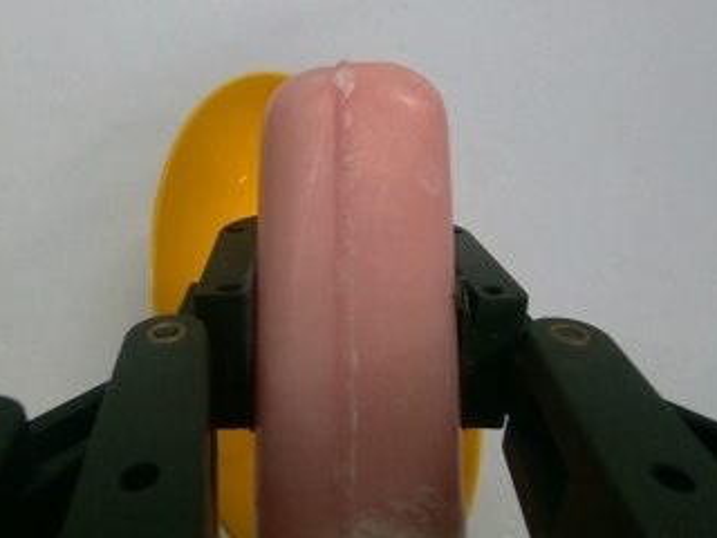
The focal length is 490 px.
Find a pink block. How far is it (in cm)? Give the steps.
Position in the image: (357, 341)
Endpoints: (258, 300), (453, 300)
Size in the image = 453 − 258 = 195 px
Real size ≈ 3.3 cm
Depth = focal length × real size / size in the image = 490 × 3.3 / 195 = 8.3 cm
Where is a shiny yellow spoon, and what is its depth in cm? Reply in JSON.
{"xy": [209, 191], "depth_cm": 13.3}
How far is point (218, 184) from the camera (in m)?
0.135
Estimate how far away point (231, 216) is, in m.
0.141
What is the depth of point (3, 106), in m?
0.186
